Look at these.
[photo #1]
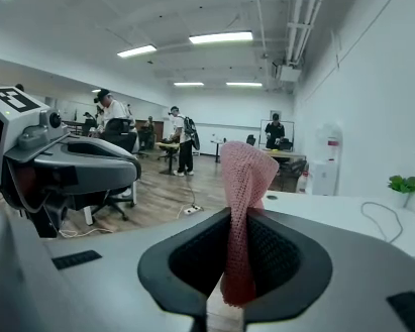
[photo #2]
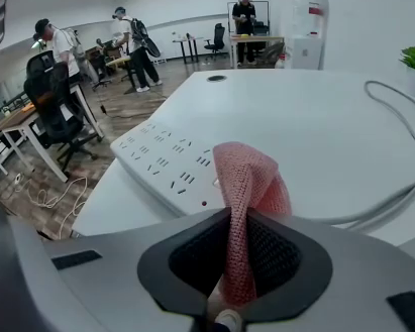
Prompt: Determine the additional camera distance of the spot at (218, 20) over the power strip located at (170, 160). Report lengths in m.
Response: 3.45

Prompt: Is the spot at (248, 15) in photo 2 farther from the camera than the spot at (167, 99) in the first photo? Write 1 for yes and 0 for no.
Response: 0

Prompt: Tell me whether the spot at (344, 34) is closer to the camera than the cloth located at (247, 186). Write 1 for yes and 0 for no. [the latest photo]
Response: 0

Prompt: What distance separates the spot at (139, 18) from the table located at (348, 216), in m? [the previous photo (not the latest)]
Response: 4.74

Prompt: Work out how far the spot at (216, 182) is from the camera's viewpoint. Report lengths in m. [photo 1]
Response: 3.56

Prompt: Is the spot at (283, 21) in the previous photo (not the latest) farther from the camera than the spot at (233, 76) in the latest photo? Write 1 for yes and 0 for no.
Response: 1

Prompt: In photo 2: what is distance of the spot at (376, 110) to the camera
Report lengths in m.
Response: 0.21

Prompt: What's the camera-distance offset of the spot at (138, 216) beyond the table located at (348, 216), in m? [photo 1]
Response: 1.45

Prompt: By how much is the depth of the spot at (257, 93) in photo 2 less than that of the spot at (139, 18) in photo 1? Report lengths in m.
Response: 2.20

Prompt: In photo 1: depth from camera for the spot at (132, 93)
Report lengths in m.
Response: 5.13

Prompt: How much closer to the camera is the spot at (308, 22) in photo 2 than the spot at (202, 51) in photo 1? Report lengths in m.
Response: 2.87

